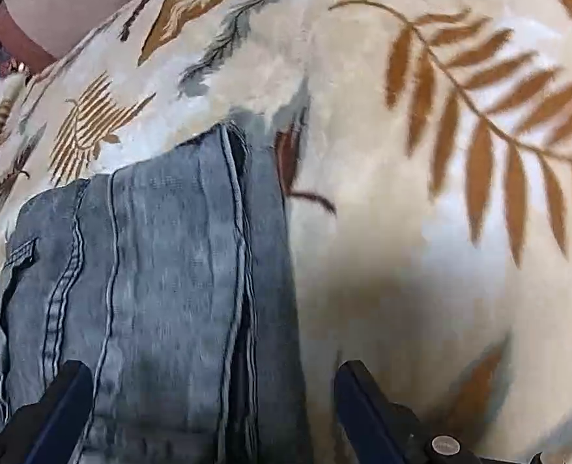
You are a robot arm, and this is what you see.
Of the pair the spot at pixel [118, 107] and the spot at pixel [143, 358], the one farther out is the spot at pixel [118, 107].
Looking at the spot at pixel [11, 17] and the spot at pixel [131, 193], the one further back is the spot at pixel [11, 17].
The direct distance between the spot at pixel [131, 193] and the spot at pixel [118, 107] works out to 196 millimetres.
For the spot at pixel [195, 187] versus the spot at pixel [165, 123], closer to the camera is the spot at pixel [195, 187].
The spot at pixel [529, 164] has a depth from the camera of 140 millimetres.
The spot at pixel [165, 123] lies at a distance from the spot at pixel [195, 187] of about 124 millimetres.
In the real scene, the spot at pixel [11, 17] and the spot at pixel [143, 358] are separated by 721 millimetres, point to point.
